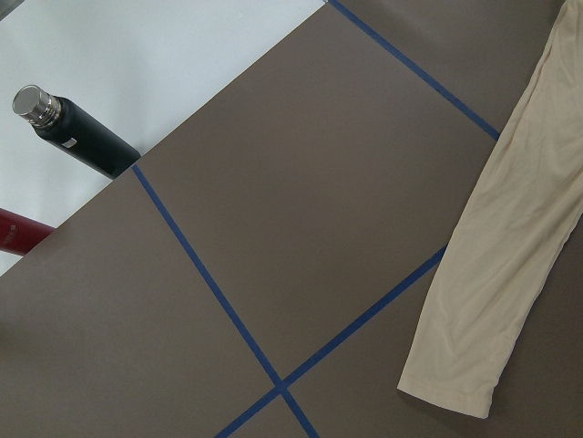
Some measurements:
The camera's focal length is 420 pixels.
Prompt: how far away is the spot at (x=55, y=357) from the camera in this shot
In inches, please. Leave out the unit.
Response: 23.5

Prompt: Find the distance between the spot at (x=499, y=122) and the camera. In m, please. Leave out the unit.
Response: 0.535

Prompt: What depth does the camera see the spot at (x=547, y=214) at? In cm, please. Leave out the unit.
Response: 48.6

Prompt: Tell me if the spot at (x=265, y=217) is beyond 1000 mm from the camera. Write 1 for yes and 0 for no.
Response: 0

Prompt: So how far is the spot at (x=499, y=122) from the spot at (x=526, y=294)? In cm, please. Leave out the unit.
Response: 21.6

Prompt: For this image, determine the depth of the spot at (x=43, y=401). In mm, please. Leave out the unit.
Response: 583

